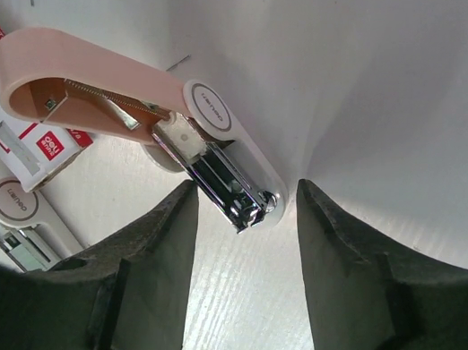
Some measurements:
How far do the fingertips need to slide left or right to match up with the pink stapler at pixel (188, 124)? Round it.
2 centimeters to the left, approximately.
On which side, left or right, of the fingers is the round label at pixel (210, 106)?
The answer is left.
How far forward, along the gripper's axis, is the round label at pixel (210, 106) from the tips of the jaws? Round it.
2 centimeters forward.
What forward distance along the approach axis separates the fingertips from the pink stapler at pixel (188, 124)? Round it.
About 1 centimeter.
